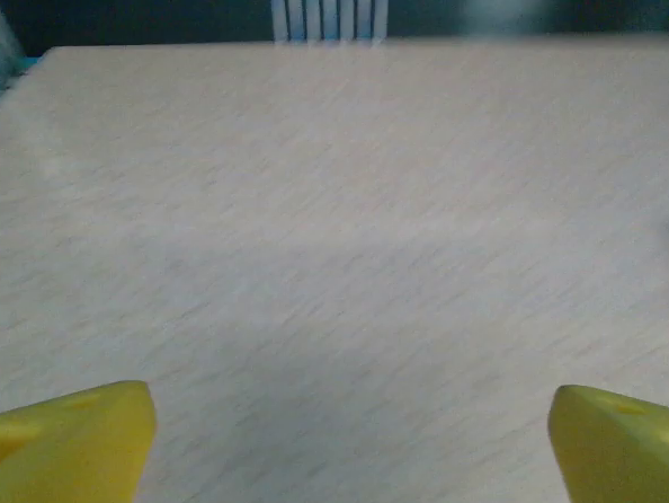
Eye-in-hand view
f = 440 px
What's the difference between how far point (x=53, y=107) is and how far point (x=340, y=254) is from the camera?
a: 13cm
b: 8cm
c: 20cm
a
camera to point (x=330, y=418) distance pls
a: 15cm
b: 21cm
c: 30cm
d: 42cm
b
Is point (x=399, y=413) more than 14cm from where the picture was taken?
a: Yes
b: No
a
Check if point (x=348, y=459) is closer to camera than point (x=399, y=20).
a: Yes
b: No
a
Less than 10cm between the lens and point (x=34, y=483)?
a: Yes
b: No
a
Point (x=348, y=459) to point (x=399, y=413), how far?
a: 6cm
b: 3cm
b
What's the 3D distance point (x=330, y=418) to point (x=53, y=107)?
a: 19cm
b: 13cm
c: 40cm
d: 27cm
c
